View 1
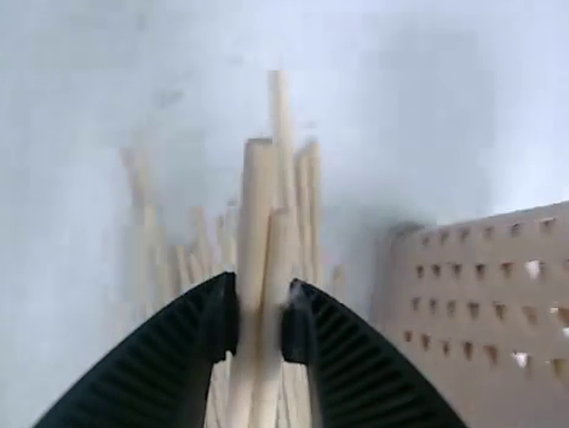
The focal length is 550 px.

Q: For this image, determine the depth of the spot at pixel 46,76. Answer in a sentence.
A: It's about 25.4 cm away.
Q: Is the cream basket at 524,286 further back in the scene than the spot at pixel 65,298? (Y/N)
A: N
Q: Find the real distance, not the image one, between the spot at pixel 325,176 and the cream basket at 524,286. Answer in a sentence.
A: The distance is about 13.0 cm.
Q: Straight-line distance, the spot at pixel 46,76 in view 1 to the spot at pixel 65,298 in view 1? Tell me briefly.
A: Roughly 10.2 cm.
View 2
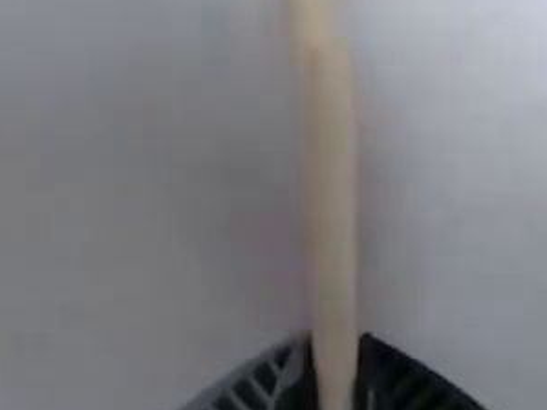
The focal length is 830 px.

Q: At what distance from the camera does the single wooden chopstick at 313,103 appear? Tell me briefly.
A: 10.6 cm or so.
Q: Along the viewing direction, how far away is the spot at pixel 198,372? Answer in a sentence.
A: It's about 13.1 cm away.
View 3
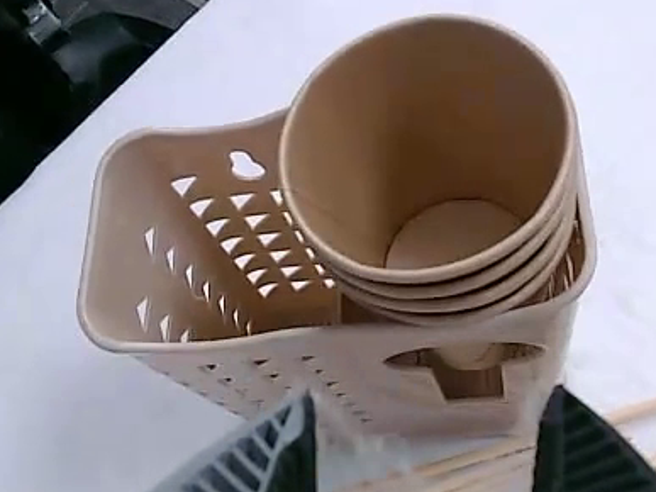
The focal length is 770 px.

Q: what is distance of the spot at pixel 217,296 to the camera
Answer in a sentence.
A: It's about 30.5 cm away.
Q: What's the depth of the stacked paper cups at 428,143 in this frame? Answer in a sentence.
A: Its depth is about 22.3 cm.
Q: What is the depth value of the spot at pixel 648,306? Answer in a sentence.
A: The spot at pixel 648,306 sits about 33.0 cm away.
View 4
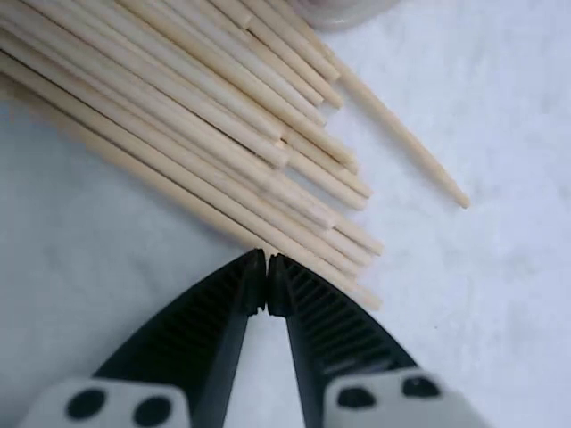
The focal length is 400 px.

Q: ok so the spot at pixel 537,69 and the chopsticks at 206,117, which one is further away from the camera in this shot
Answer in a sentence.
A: The spot at pixel 537,69 is more distant.
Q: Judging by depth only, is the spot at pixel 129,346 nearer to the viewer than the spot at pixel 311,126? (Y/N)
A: Y
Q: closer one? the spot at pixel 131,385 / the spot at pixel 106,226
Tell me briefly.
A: The spot at pixel 131,385.
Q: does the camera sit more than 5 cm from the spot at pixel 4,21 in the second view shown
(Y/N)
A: Y
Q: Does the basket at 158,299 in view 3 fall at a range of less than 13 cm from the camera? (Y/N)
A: N
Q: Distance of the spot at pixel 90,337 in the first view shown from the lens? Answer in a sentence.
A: That's 25.0 cm.
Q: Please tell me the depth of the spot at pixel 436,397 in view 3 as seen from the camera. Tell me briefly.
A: 26.8 cm.
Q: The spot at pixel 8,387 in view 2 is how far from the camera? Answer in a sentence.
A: The camera is 13.2 cm from the spot at pixel 8,387 in view 2.
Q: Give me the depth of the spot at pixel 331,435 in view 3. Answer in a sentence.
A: It's roughly 33.5 cm from the lens.
